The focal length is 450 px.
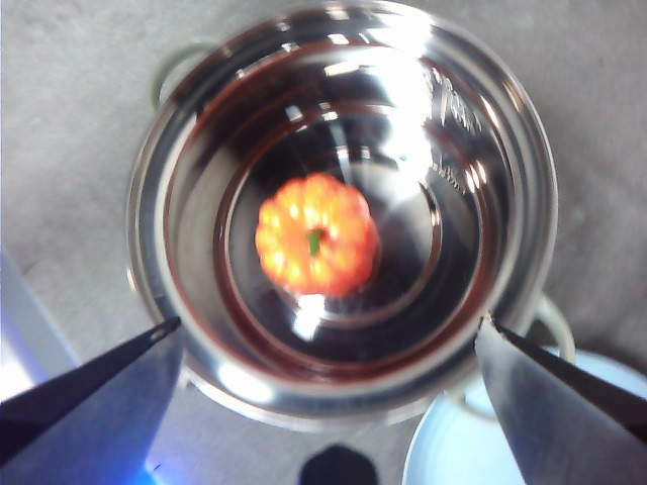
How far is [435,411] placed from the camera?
323 mm

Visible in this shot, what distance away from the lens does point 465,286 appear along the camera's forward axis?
30.2 centimetres

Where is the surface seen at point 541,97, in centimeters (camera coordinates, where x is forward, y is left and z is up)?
(37.4, -17.1, 11.7)

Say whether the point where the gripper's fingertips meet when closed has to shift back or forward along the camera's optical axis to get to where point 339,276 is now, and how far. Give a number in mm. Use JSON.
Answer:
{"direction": "forward", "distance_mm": 137}

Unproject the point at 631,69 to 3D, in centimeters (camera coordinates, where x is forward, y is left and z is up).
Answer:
(36.4, -23.9, 13.8)

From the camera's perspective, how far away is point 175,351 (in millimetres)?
111

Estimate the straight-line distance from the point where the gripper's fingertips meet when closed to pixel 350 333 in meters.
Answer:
0.201

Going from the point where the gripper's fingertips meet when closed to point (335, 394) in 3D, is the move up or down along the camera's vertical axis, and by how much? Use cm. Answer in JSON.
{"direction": "down", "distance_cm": 5.0}

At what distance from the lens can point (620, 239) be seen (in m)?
0.338

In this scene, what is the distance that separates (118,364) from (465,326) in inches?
7.43

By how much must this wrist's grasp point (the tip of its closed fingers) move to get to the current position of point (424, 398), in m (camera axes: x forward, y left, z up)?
(0.083, -0.044, -0.049)

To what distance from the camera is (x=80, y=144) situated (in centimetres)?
45.1

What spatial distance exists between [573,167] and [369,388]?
252 mm

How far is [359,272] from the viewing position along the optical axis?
0.275 metres

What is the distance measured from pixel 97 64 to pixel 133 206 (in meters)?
0.291

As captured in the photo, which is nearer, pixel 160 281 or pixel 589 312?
pixel 160 281

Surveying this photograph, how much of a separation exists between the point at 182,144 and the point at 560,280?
0.921 ft

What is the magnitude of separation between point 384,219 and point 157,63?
0.946 ft

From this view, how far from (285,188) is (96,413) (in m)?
0.219

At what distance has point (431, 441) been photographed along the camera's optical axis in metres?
0.327

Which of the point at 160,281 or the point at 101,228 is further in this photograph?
the point at 101,228

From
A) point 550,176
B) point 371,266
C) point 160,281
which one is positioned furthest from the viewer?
point 371,266

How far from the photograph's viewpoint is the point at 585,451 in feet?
0.250

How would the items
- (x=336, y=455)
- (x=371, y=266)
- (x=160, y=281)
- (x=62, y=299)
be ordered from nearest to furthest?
(x=160, y=281), (x=371, y=266), (x=336, y=455), (x=62, y=299)

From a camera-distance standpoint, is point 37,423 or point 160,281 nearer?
point 37,423

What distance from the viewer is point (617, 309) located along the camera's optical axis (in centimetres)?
32.7

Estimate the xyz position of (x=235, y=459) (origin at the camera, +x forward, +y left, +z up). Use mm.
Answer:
(361, 76, -172)
